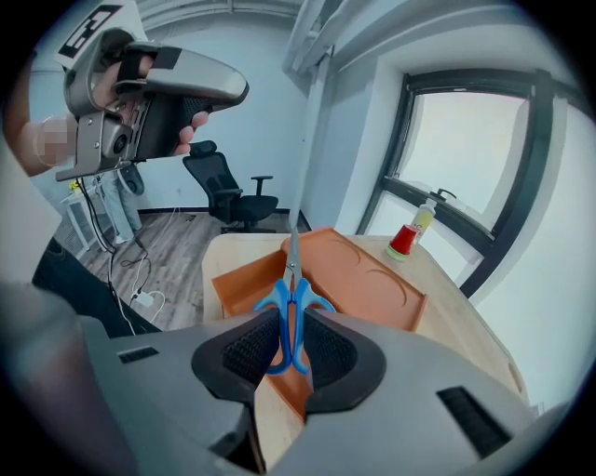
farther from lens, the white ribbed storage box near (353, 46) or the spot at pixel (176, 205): Not in view
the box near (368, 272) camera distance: 9 inches
